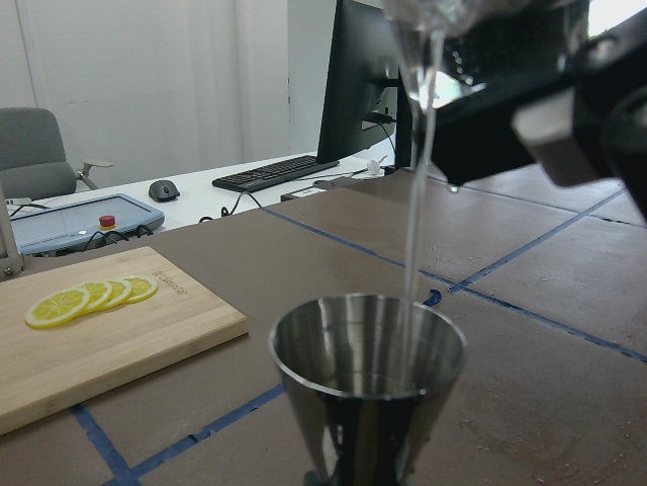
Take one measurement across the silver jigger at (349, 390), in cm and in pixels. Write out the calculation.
True size ≈ 5.8 cm
Edge pixels: (286, 390), (450, 390)
Apparent size = 450 - 286 = 164 px
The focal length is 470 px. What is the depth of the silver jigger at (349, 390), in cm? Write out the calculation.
Depth = focal length × true size / apparent size = 470 × 5.8 / 164 = 16.6 cm
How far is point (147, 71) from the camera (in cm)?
251.2
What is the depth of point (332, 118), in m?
0.96
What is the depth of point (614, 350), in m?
0.44
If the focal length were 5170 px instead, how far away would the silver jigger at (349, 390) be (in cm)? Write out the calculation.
Depth = focal length × true size / apparent size = 5170 × 5.8 / 164 = 182.8 cm
